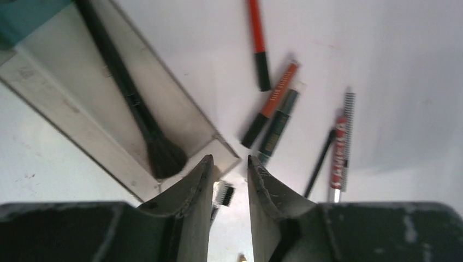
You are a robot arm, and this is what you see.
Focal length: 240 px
**Report fingertip-to-black brush at pixel [131, 103] range.**
Around 4.4 inches.

